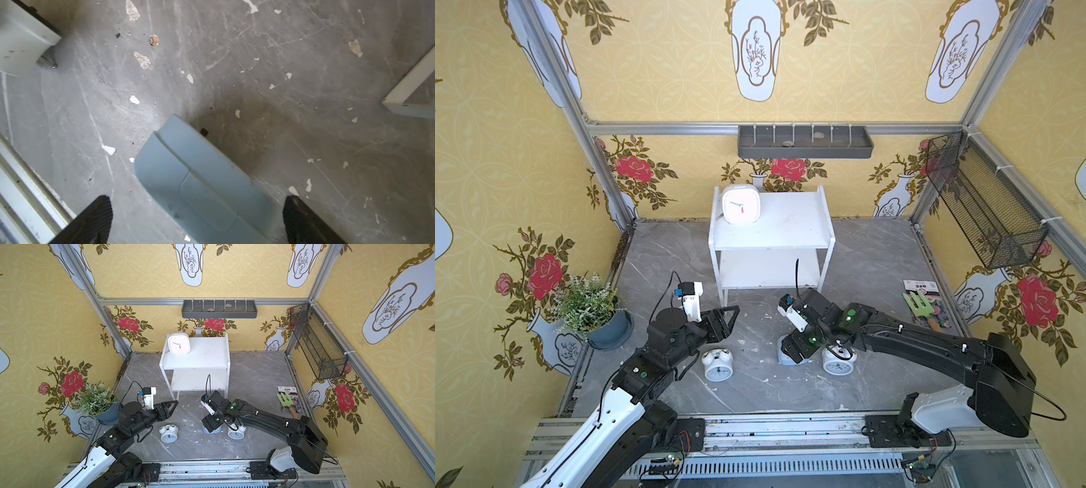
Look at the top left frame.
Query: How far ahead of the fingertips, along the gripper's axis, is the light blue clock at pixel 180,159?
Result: 1.2 cm
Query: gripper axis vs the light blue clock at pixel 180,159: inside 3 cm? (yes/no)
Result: Yes
